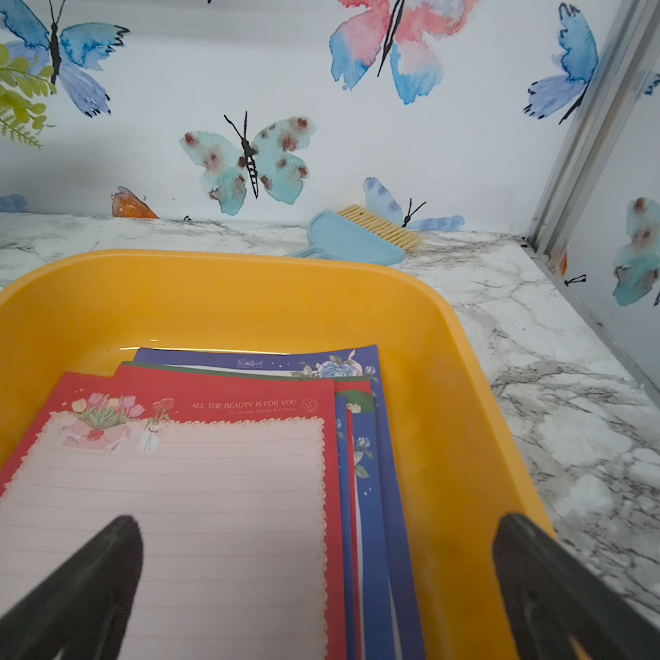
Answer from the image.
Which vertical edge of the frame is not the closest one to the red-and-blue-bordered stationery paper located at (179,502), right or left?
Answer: Right.
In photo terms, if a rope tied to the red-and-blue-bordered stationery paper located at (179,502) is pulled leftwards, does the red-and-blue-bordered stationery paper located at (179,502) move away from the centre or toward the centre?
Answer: Away from the centre.
